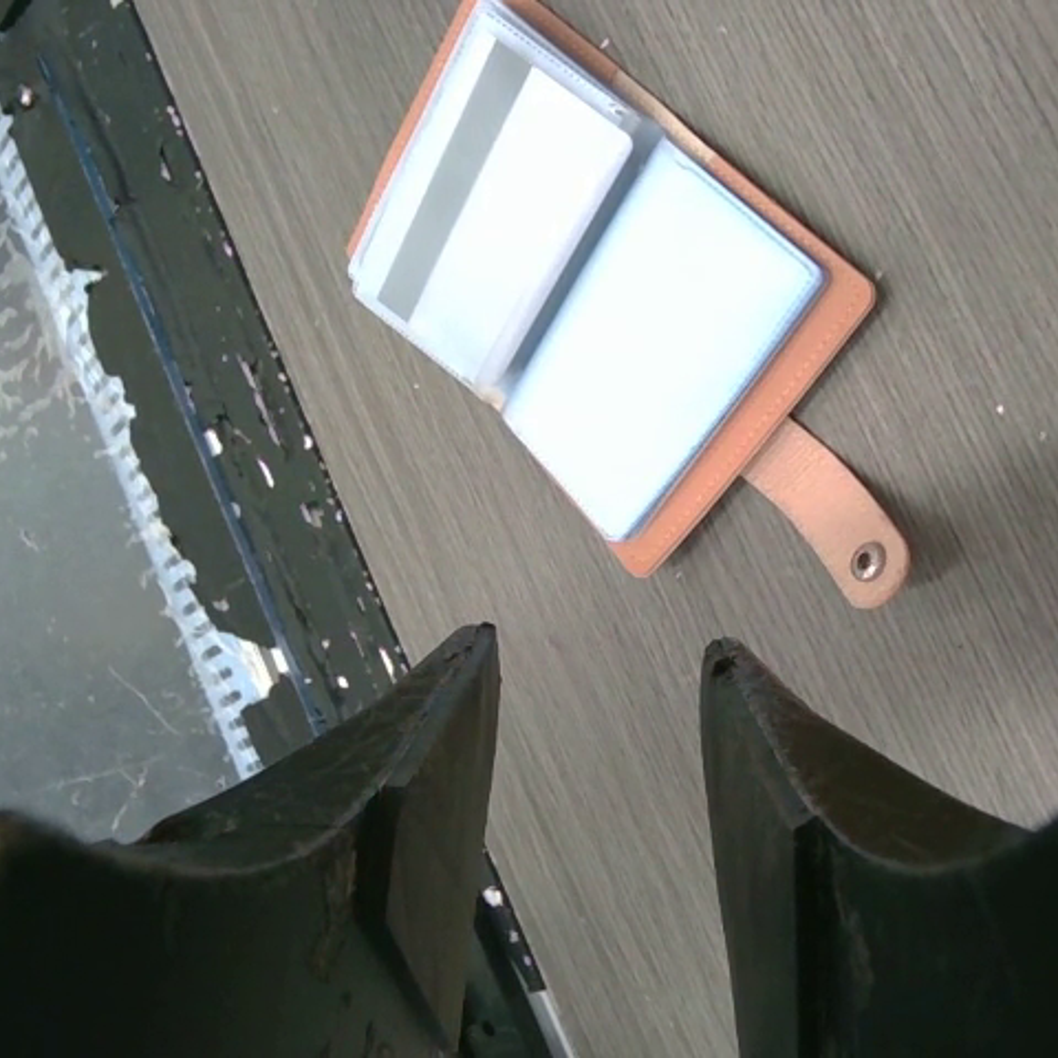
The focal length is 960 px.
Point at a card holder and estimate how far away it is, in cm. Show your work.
Location: (649, 468)
Edge pixels: (540, 462), (765, 197)
Size in pixels = √((765 - 540)² + (462 - 197)²) = 348 px
Actual size ≈ 9.9 cm
Depth = focal length · actual size / size in pixels = 960 · 9.9 / 348 = 27.3 cm
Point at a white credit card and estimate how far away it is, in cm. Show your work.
Location: (693, 287)
Edge pixels: (551, 475), (746, 208)
Size in pixels = √((746 - 551)² + (475 - 208)²) = 331 px
Actual size ≈ 9.4 cm
Depth = focal length · actual size / size in pixels = 960 · 9.4 / 331 = 27.3 cm
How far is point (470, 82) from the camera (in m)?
0.265
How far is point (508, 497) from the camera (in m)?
0.316
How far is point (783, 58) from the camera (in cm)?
24.1
